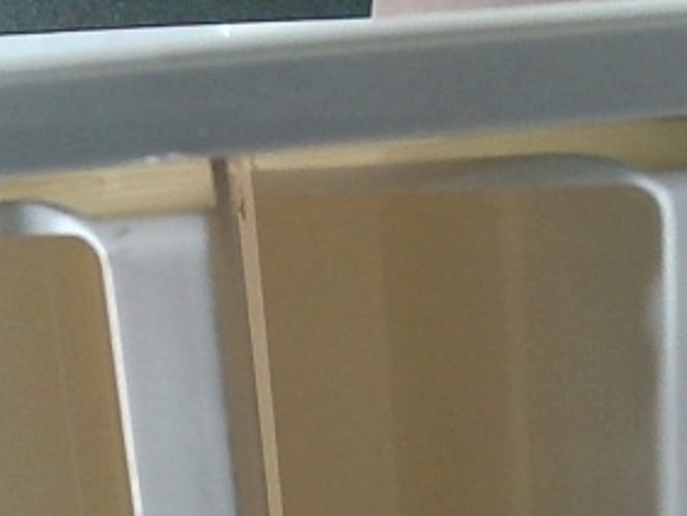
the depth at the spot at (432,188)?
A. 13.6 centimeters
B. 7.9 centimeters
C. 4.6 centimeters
A
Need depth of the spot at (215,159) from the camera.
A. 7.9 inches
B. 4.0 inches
B
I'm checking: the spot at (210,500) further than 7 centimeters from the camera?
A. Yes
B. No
A
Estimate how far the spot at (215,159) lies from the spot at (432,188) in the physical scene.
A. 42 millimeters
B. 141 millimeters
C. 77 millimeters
A
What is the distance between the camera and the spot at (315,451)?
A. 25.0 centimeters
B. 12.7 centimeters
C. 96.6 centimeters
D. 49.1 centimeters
A
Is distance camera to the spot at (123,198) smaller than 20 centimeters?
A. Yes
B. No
A
